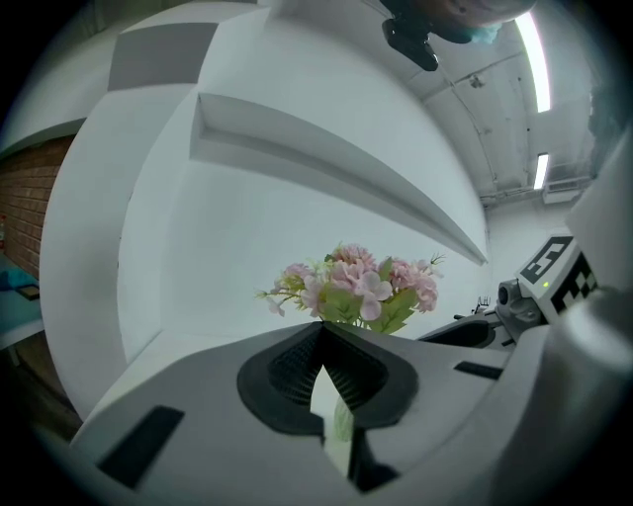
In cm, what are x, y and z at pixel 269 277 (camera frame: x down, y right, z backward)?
(8.1, -15.6, -46.6)

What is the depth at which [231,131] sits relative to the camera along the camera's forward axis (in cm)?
38.3

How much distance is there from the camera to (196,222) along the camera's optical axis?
36.8 centimetres

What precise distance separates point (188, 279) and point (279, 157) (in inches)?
19.68

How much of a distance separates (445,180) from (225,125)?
3.896 feet

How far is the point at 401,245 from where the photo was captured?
2.515ft

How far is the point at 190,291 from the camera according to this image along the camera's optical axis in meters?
0.361

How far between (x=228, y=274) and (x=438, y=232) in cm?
141.3

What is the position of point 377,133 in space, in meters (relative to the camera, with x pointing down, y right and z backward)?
(-0.454, 0.228, -0.460)

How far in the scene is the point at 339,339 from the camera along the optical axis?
0.271ft

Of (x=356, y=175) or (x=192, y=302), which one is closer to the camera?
(x=192, y=302)

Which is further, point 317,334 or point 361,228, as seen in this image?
point 361,228

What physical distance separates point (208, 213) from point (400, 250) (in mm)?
876

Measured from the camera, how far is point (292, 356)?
7.0 cm

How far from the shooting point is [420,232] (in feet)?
2.874

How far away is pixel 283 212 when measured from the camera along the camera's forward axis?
1.595 ft

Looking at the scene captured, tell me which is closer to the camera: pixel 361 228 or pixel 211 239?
pixel 211 239
